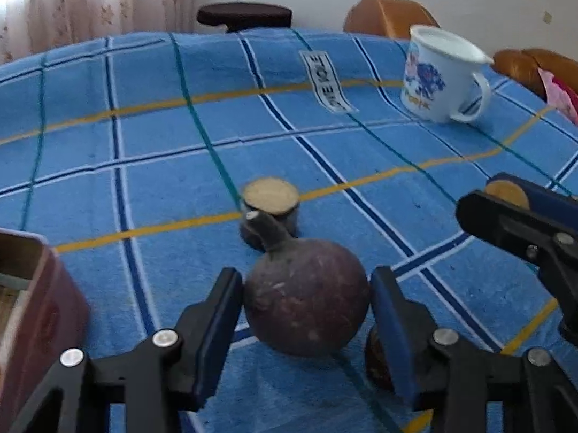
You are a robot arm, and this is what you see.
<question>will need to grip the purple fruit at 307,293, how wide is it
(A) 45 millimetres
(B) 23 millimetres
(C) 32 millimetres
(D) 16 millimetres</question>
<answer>A</answer>
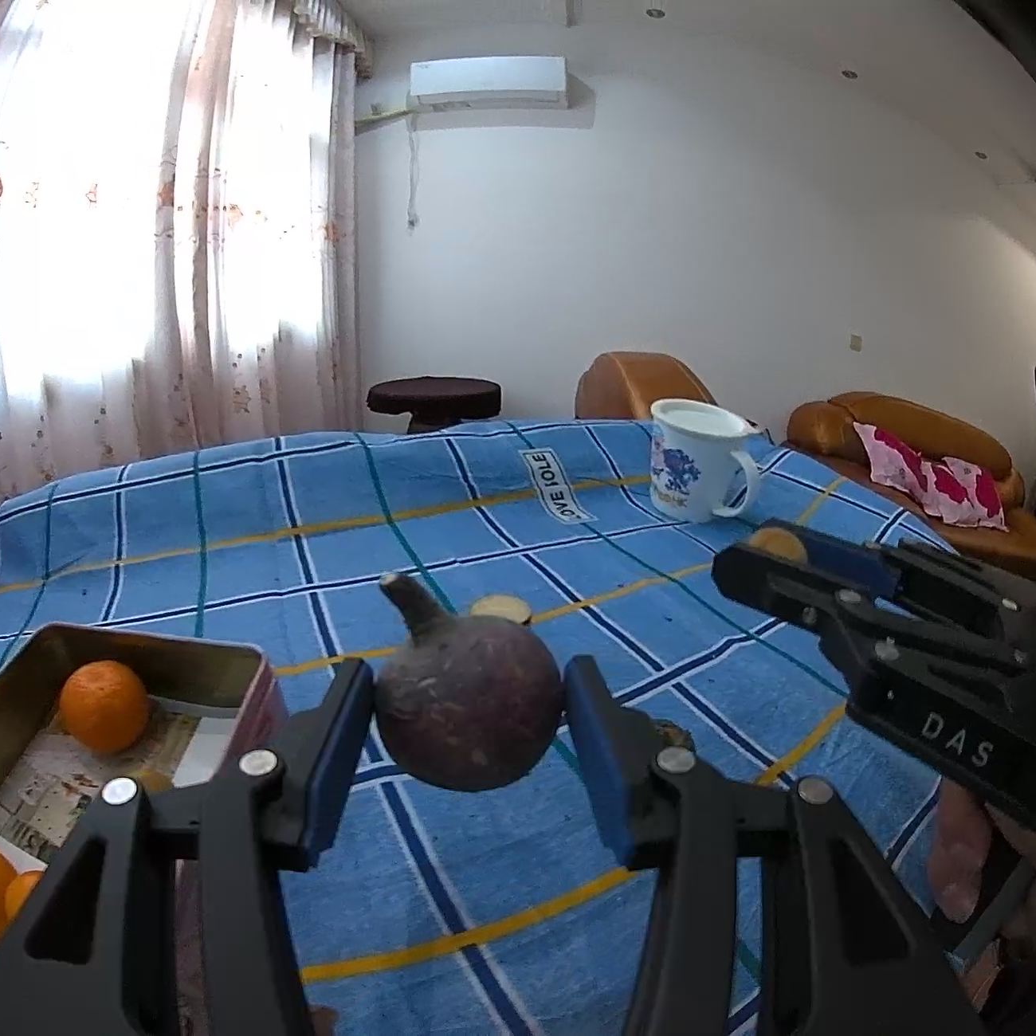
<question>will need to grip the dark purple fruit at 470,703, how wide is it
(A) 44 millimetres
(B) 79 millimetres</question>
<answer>A</answer>
